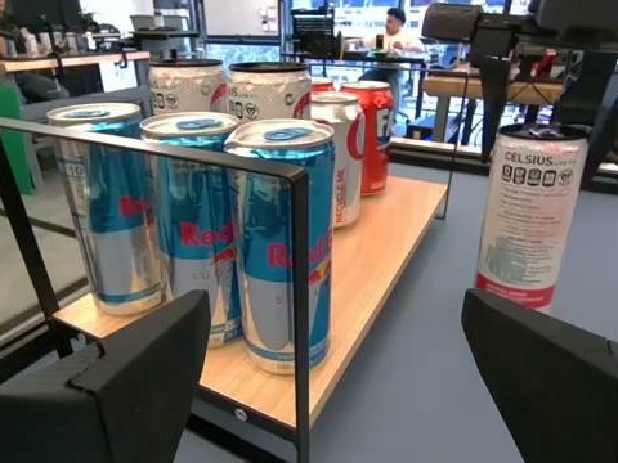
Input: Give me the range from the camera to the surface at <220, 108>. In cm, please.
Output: approx. 30.1 cm
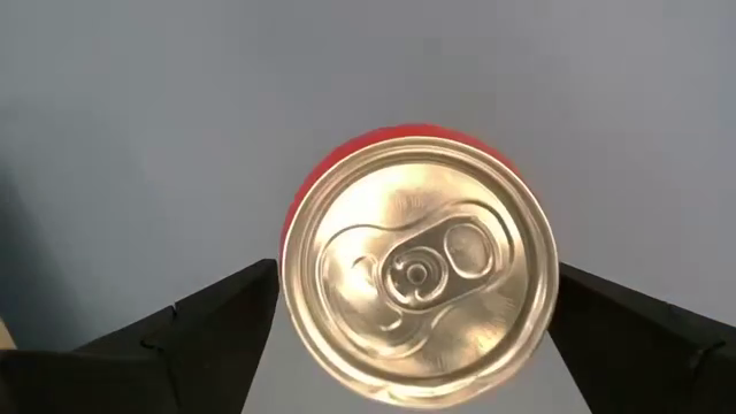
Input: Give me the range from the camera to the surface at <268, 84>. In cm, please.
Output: approx. 19.7 cm
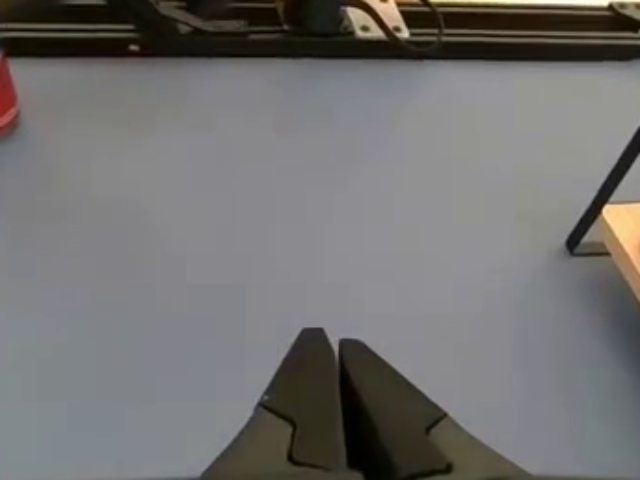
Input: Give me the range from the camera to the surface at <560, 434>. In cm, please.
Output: approx. 34.6 cm
